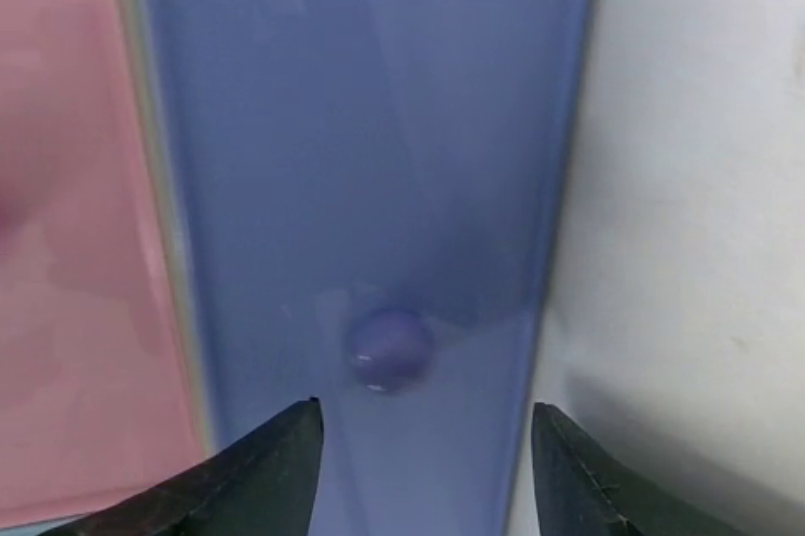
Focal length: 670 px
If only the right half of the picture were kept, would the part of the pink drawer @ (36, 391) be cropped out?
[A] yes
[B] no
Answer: [A]
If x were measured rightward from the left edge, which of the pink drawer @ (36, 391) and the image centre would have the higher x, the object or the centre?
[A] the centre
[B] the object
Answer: [A]
